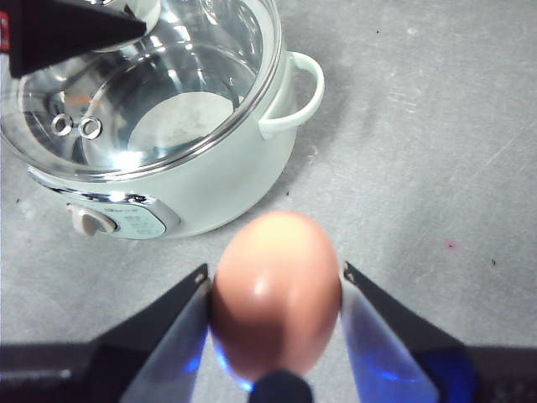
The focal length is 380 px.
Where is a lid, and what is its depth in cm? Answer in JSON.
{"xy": [131, 111], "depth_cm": 41.9}
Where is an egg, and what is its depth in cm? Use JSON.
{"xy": [277, 295], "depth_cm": 10.5}
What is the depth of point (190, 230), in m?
0.336
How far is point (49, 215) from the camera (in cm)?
40.9
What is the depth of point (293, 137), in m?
0.360
